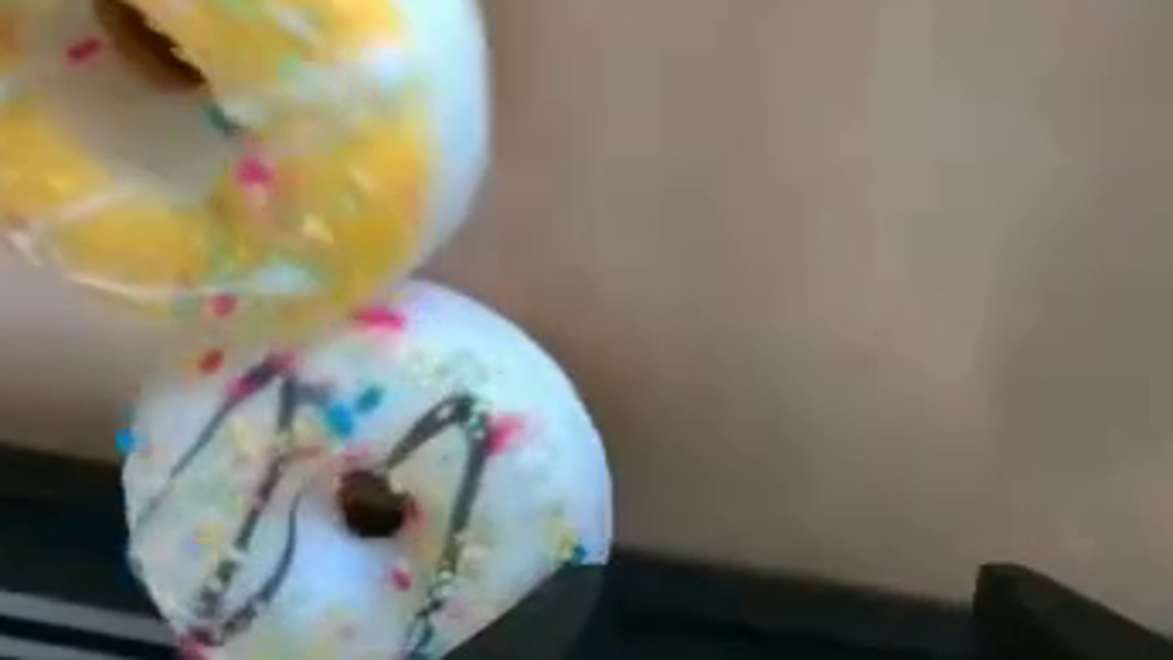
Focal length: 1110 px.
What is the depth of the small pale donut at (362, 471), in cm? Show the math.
True span ≈ 4.9 cm
Edges: (158, 608), (557, 368)
Apparent span = √((557 − 158)² + (608 − 368)²) = 466 px
Depth = focal length × true span ÷ apparent span = 1110 × 4.9 ÷ 466 = 11.7 cm
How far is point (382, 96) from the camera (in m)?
0.074
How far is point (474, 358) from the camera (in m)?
0.106
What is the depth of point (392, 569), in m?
0.112
